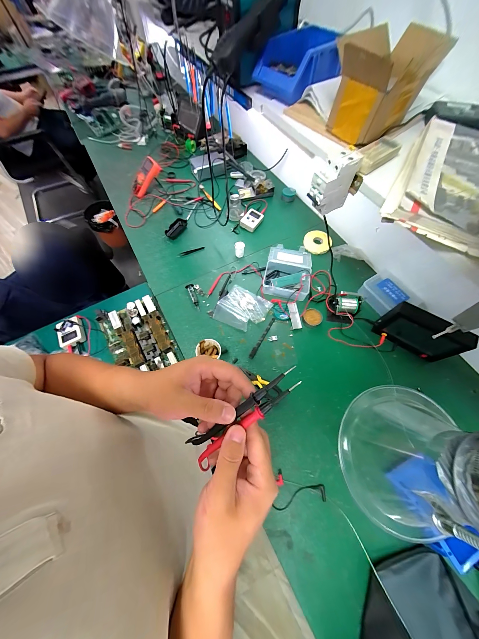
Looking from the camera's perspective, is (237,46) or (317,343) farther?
(317,343)

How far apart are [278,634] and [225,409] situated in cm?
147.2

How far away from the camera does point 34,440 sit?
18.5 cm

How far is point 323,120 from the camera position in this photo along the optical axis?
439 millimetres

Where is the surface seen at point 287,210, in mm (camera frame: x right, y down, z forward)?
(233, -526, 1066)

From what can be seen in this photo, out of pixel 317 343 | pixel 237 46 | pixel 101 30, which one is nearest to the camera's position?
pixel 237 46

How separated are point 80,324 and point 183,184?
787 mm

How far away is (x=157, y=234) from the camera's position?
37.35 inches

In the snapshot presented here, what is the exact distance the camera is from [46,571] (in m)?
0.15

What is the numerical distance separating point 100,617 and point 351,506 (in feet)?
2.03

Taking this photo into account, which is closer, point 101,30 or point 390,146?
point 390,146

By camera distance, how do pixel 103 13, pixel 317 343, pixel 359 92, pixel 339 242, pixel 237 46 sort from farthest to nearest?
pixel 103 13 → pixel 339 242 → pixel 317 343 → pixel 237 46 → pixel 359 92

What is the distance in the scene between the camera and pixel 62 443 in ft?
0.65

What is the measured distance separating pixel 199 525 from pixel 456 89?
0.95 meters

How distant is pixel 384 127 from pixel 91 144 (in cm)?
151.4

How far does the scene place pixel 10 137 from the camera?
144.8 cm

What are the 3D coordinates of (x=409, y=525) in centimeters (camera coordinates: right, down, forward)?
(25.5, 30.8, 33.2)

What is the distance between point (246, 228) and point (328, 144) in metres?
0.57

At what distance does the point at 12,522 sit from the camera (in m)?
0.15

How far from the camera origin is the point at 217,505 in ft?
0.65

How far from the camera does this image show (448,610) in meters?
0.46

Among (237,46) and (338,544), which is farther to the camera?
(338,544)

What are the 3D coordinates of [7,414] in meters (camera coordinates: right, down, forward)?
(-0.193, 0.079, 0.184)
